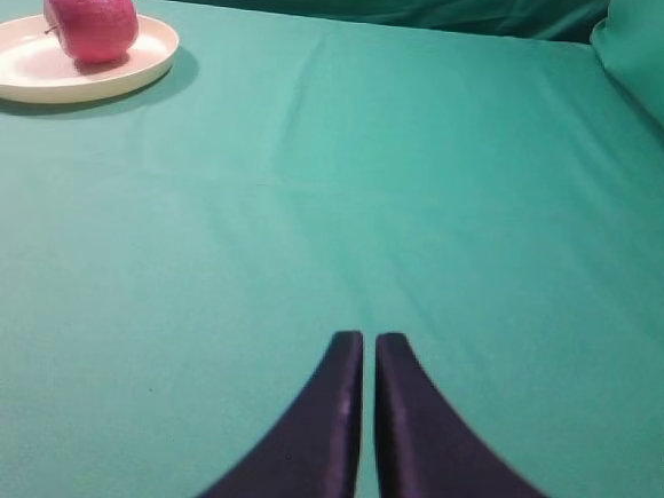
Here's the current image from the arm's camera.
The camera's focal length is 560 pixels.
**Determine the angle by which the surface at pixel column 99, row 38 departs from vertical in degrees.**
18

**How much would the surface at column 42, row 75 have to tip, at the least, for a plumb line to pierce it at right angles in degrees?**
1

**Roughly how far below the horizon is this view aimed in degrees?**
41

